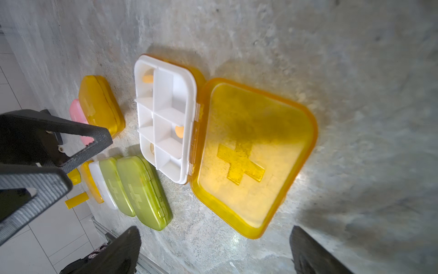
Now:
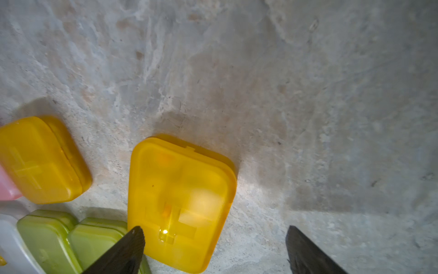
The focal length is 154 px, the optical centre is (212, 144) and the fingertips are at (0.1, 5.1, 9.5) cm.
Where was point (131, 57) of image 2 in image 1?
[119, 1]
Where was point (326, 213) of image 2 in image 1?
[289, 80]
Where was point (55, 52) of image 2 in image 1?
[94, 26]
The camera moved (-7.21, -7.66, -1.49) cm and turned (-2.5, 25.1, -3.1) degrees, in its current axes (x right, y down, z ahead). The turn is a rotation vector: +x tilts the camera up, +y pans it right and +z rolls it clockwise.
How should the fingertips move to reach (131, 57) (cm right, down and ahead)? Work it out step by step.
Same point in image 1: (119, 1)
Lens distortion: small
Without the rotation = (119, 1) rotated by (2.5, -25.1, 3.1) degrees = (-15, -106)
Parallax in y = -106 - 57 = -163 px
Pixels from centre = -106 - 144 = -250 px
Depth = (focal length * move down - pixels from centre * move ahead) / parallax = (154 * (-7.66) - (-250) * (-1.49)) / (-163) = (-1179.64 - 372.5) / (-163) = -1552.14 / (-163) = 9.5 cm
Right of the camera: about -5.0 cm
Down from the camera: about -5.0 cm
From the fingertips = (right, down, depth) - fingertips = (-5.0, -5.0, 9.5) - (0.1, 5.1, 9.5) = (-5.1, -10.1, 0.0) cm
Would the fingertips close on that exact spot? no
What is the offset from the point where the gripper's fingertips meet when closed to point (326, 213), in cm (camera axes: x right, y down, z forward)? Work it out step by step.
Same point in image 1: (289, 80)
Lens distortion: small
Without the rotation = (289, 80) rotated by (2.5, -25.1, 3.1) degrees = (220, 82)
Parallax in y = 82 - 213 = -131 px
Pixels from centre = 82 - 144 = -62 px
Depth = (focal length * move down - pixels from centre * move ahead) / parallax = (154 * (-7.66) - (-62) * (-1.49)) / (-131) = (-1179.64 - 92.38) / (-131) = -1272.02 / (-131) = 9.7 cm
Right of the camera: about 7.2 cm
Down from the camera: about 4.0 cm
From the fingertips = (right, down, depth) - fingertips = (7.2, 4.0, 9.7) - (0.1, 5.1, 9.5) = (7.1, -1.1, 0.2) cm
Would the fingertips close on that exact spot? no
